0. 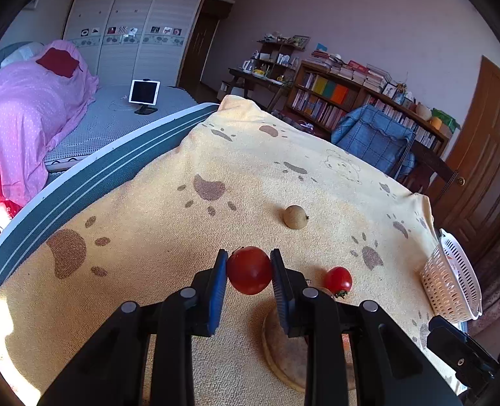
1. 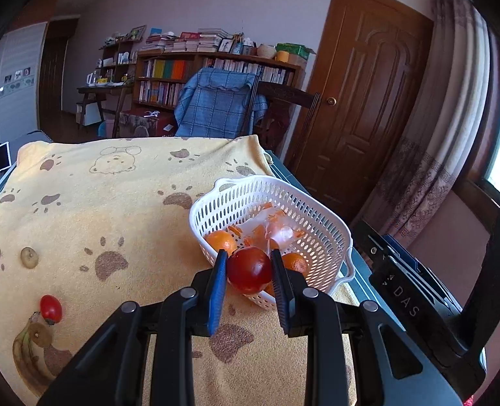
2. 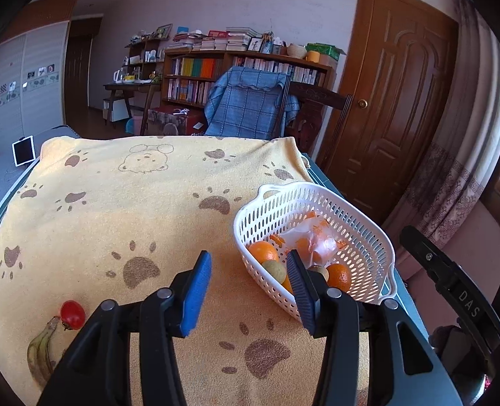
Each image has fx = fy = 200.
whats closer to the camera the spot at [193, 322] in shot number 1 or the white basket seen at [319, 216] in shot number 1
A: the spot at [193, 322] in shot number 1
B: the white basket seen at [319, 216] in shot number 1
A
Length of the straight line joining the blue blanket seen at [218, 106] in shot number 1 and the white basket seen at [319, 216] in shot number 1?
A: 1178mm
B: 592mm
A
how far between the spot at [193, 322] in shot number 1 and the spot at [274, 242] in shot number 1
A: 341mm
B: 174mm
B
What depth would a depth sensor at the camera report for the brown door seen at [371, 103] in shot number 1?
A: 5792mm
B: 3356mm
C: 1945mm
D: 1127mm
D
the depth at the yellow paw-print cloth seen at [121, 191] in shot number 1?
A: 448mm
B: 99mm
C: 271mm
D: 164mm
C
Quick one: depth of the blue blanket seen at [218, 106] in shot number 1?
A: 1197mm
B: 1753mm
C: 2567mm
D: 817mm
A
